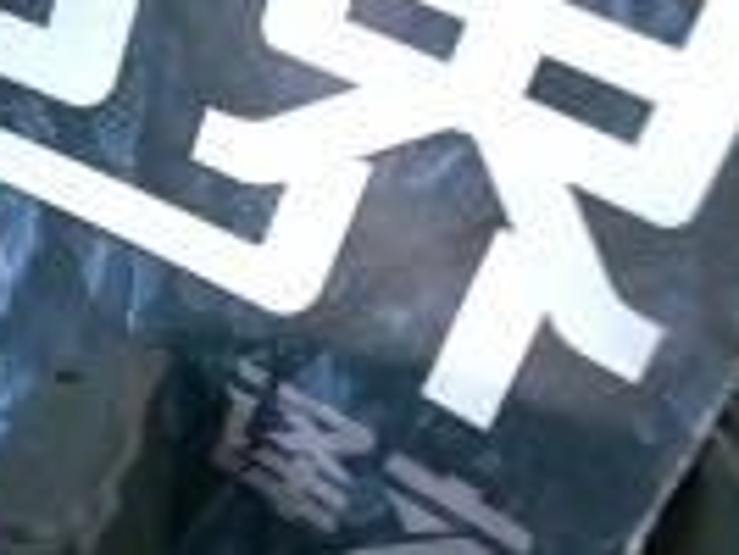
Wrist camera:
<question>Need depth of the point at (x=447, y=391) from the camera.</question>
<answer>3.5 inches</answer>
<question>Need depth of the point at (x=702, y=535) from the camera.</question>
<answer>3.4 inches</answer>
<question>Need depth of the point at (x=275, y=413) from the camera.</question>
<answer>3.7 inches</answer>
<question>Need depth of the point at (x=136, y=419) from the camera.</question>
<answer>3.2 inches</answer>
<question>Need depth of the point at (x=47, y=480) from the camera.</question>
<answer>2.9 inches</answer>
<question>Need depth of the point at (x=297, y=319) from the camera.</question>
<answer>3.6 inches</answer>
